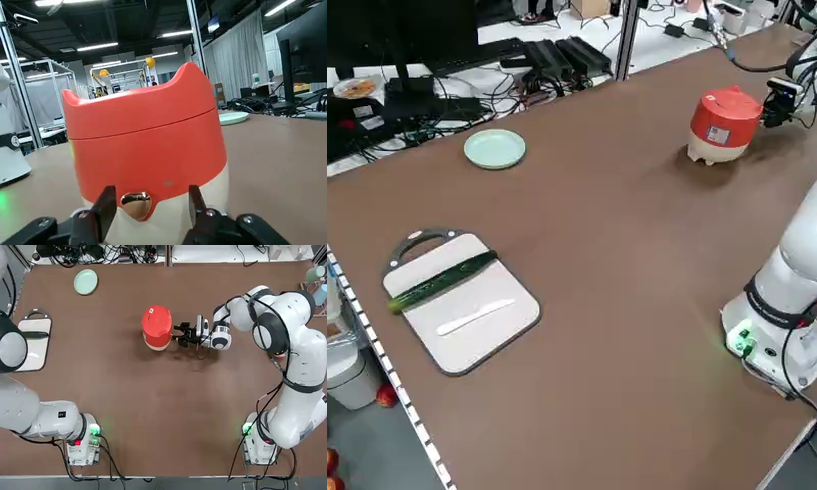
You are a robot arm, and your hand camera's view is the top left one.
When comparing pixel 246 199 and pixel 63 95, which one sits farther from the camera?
pixel 246 199

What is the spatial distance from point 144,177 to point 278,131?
0.55 metres

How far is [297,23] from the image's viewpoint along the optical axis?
3.019ft

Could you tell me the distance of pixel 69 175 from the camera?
57.0cm

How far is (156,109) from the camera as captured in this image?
161 mm

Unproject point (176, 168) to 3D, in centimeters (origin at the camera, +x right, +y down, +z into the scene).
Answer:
(1.1, 3.9, 16.9)

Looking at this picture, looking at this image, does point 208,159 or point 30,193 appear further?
point 30,193

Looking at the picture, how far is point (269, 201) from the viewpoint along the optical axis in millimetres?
273

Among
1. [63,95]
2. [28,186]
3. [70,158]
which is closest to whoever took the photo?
[63,95]

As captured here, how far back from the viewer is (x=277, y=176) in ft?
1.09

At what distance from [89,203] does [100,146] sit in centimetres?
6.5

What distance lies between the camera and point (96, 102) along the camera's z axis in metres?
0.17

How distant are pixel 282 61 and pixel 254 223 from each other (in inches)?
44.63

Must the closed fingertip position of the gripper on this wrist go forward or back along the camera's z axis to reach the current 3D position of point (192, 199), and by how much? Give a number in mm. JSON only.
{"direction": "back", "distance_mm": 33}

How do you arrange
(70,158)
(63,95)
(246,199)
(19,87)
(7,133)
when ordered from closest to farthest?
(63,95)
(246,199)
(7,133)
(70,158)
(19,87)

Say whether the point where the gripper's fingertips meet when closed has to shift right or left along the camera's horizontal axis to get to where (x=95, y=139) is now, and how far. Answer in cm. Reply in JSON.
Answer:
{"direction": "left", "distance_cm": 5.0}

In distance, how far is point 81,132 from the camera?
6.94 inches

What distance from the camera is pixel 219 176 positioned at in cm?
19.4

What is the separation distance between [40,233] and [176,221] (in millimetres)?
113

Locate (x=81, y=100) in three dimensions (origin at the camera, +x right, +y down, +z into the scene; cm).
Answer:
(-7.8, -2.2, 18.5)

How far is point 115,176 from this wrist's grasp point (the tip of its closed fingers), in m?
0.04

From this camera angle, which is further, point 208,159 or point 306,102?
point 306,102

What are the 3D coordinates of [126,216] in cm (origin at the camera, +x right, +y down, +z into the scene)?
(-3.3, 8.1, 17.2)

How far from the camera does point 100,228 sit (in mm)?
111

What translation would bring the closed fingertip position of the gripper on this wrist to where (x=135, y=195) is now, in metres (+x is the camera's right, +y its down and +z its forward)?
(-0.015, 0.005, 0.006)

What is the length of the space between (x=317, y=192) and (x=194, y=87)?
244mm

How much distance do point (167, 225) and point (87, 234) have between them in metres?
0.11
